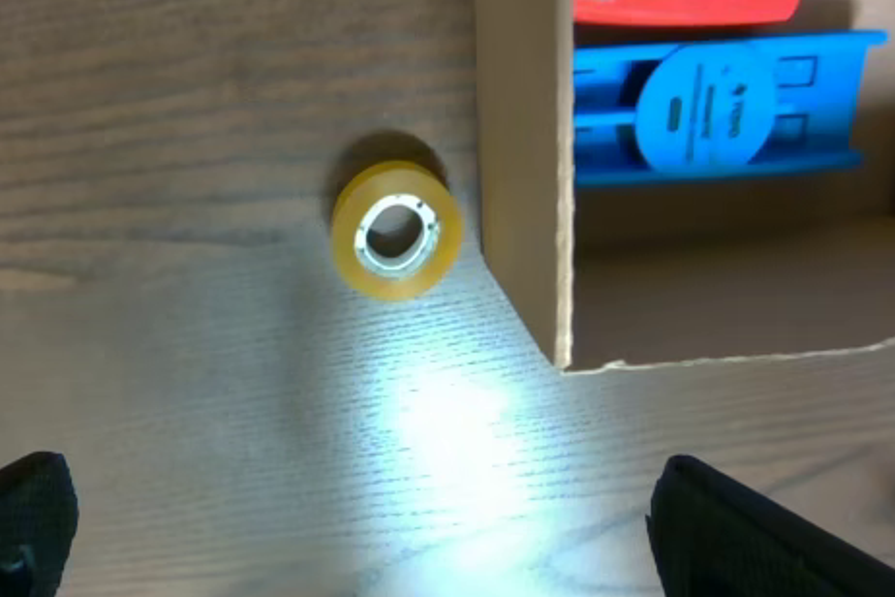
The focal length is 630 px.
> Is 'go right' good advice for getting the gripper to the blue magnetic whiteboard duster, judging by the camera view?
yes
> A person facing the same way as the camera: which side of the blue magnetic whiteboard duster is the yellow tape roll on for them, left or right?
left
